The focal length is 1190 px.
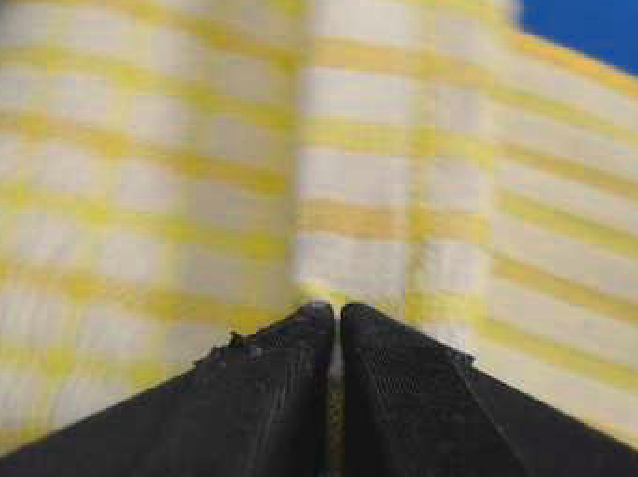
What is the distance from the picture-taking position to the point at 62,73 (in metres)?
0.221

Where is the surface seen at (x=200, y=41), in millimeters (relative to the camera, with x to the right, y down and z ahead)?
(-23, -38, 231)

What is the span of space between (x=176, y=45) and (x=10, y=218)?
0.049 m

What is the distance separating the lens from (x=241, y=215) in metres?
0.215

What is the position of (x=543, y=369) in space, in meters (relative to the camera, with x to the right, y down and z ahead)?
(0.043, 0.025, 0.226)

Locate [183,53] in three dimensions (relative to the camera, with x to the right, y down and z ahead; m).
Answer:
(-0.026, -0.036, 0.228)

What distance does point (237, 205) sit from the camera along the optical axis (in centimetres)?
21.6

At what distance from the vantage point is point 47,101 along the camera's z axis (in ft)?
0.713

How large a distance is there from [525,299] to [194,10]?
3.38 inches

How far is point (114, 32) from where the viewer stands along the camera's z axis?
22.7cm

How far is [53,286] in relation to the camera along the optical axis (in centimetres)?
20.2

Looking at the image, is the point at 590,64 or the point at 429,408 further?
the point at 590,64

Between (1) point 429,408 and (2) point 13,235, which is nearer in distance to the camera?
(1) point 429,408

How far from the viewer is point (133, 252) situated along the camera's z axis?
0.682 feet

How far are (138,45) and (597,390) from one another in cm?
11.0

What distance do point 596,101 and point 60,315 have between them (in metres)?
0.123

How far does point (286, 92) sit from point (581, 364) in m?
0.077

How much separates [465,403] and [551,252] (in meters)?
0.138

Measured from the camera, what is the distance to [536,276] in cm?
23.3

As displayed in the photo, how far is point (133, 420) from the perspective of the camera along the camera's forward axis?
9.7 centimetres
